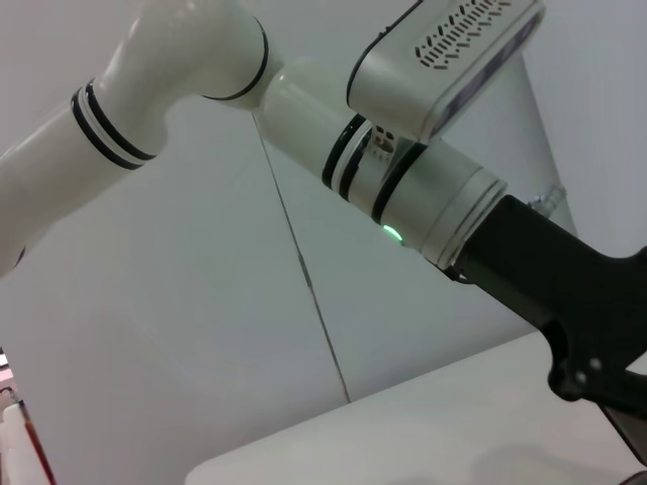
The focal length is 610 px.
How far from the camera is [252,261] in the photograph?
31.38 inches

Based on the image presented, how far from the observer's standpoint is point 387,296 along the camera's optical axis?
0.825m

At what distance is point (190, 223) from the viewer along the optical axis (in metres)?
0.782

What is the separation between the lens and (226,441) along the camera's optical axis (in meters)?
0.813

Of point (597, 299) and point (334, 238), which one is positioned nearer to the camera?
point (597, 299)

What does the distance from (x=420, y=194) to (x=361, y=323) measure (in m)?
0.475

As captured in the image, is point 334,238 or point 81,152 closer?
point 81,152

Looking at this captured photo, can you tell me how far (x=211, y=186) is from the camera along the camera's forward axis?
30.75 inches

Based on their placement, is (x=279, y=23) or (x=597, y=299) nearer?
(x=597, y=299)

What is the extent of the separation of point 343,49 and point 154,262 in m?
0.364

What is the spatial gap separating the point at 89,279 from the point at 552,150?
630 mm

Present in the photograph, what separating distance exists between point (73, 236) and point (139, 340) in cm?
15.3

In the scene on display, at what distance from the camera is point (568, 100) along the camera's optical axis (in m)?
0.773

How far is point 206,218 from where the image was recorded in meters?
0.784

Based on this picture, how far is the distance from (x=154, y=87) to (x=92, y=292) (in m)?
0.463

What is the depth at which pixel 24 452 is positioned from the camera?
1.933m

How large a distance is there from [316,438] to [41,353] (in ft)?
1.185

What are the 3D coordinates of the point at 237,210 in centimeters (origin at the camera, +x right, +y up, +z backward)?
(-12.0, 4.3, -78.8)

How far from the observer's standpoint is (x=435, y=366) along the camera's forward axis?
0.843 meters

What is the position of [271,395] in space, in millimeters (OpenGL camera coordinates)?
(-78, -202, -817)

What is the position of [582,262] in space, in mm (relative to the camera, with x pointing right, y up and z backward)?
(144, -10, -353)
